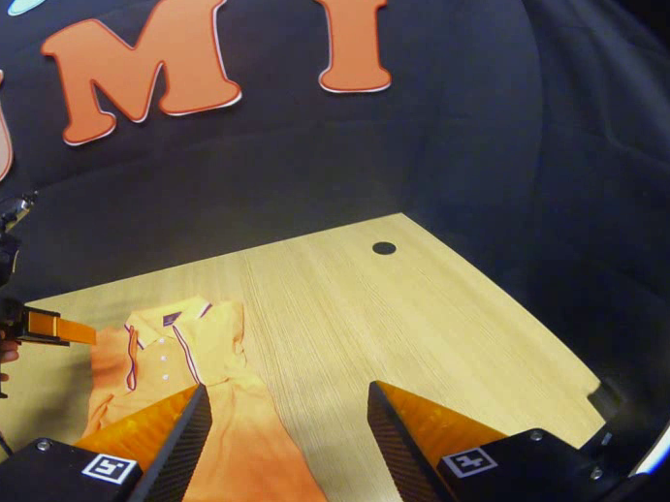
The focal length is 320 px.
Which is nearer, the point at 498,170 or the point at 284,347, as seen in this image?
the point at 284,347

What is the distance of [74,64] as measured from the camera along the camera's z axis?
30.0 centimetres

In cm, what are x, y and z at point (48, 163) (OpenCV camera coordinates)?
(-54.0, -20.7, 39.2)

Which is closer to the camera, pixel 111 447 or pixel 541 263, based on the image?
pixel 111 447

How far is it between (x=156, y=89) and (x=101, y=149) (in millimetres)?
167

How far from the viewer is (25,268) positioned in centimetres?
47.1

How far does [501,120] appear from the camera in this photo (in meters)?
0.573

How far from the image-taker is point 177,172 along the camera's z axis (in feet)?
1.741

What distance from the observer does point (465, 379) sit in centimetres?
36.1

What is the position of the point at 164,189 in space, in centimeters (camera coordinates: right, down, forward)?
(-33.2, -14.3, 54.2)

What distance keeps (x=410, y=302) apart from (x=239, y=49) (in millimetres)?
579

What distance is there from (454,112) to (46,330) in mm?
854

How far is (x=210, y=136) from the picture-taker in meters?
0.509

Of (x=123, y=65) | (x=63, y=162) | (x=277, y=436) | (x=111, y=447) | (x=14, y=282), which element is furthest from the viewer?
(x=14, y=282)

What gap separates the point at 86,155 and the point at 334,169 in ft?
1.677

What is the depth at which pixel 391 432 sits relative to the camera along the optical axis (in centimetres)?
10.5

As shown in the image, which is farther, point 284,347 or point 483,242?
point 483,242

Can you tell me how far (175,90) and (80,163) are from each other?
243 mm

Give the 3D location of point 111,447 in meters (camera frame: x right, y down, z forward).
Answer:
(-0.073, 0.078, 0.066)

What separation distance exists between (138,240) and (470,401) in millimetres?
704

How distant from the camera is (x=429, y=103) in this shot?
0.610m

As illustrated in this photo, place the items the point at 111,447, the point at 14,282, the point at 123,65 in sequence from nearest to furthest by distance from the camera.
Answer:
the point at 111,447 < the point at 123,65 < the point at 14,282

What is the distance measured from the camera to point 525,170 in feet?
1.979
